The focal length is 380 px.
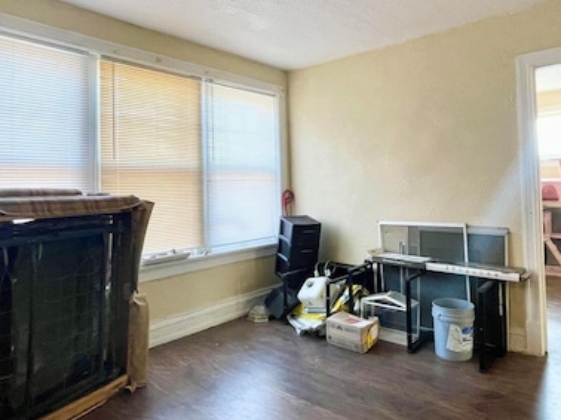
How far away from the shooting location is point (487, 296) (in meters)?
2.47

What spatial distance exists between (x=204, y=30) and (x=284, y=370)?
2.58 m

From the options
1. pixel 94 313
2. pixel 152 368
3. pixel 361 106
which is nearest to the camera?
pixel 94 313

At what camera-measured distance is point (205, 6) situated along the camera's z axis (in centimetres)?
259

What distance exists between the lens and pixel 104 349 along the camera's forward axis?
7.97 feet

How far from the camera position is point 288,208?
407 centimetres

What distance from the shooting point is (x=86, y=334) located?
7.67 feet

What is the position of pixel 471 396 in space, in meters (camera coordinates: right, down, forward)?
(1.07, 1.03, 2.07)

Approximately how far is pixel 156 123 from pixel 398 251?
7.35 ft

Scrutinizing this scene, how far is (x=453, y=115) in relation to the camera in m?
2.74

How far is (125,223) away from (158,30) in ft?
5.31

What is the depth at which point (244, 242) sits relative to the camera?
3.76 metres

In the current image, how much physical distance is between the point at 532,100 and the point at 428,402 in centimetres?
206

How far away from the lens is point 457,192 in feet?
9.11

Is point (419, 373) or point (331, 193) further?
point (331, 193)

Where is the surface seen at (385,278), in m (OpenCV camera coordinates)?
(0.92, 0.57, 3.21)

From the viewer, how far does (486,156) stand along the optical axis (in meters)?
2.59

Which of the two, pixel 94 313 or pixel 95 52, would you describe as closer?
pixel 94 313

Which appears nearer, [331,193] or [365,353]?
[365,353]

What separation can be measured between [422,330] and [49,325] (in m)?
2.36

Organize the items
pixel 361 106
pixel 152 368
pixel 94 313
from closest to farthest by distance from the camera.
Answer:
pixel 94 313, pixel 152 368, pixel 361 106

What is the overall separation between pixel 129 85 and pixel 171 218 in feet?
3.54

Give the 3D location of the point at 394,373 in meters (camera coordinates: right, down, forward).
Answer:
(0.74, 1.01, 2.41)
